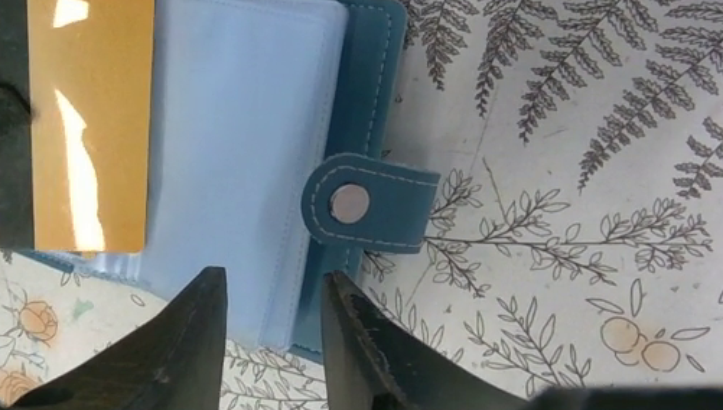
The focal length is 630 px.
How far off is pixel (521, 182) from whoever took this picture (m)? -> Around 0.168 m.
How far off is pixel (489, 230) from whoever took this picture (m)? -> Around 0.173 m.
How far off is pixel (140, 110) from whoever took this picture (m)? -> Around 0.175 m.
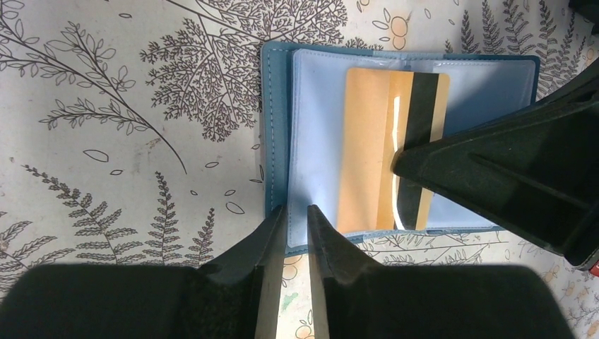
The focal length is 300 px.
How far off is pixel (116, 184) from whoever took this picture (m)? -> Around 0.121 m.
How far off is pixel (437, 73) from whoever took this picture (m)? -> Around 0.155 m.
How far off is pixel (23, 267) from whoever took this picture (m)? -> Around 0.115 m.
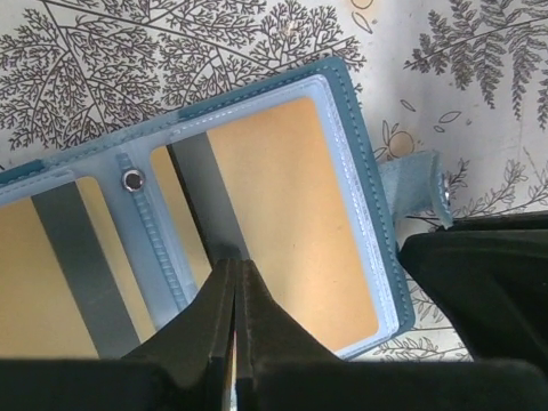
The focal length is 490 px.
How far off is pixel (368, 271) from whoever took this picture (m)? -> Around 0.169 m.
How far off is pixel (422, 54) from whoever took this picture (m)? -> Around 0.176 m.
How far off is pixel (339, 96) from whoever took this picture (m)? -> Around 0.162 m.
